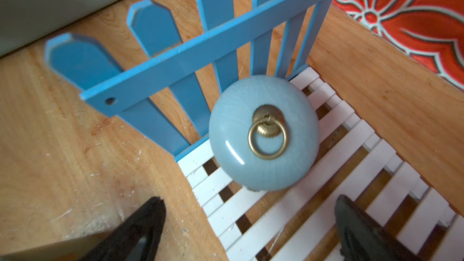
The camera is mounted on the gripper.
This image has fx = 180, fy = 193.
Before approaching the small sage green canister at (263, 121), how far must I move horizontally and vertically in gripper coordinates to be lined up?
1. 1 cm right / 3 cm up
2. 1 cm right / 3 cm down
1
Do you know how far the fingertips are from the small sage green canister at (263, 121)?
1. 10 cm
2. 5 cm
2
